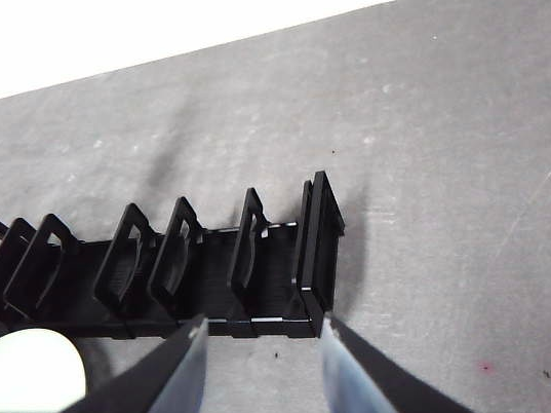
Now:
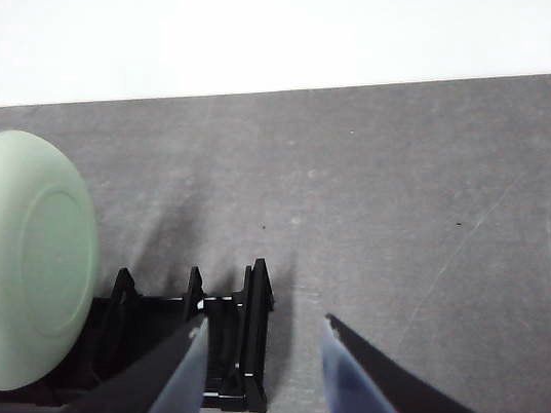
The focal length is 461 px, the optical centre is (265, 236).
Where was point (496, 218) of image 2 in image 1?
out of view
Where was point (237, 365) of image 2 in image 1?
[293, 279]
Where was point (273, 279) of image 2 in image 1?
[343, 202]
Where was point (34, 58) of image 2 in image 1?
[105, 21]
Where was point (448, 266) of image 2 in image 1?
out of view
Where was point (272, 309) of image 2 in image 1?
[342, 233]
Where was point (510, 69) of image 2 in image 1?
out of view
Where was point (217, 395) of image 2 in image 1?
[281, 319]
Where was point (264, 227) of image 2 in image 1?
[333, 151]
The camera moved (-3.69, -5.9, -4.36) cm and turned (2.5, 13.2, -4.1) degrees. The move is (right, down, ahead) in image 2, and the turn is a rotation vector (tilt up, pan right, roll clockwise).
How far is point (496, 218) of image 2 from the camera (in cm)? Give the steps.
Match in image 1: out of view, so can't triangulate
Depth by eye ≈ 52.8 cm
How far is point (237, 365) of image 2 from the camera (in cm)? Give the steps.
Match in image 1: (293, 279)
Lens distortion: small
Corrected for the turn = (293, 279) rotated by (-2.5, -13.2, 4.1) degrees = (182, 298)
Disparity in y = 298 - 365 = -67 px
Pixels from centre = 298 - 236 = 62 px
Depth = (focal length × move down - pixels from centre × move ahead) / disparity = (461 × (-5.9) - 62 × (-4.36)) / (-67) = (-2719.9 - (-270.32)) / (-67) = -2449.58 / (-67) = 36.6 cm
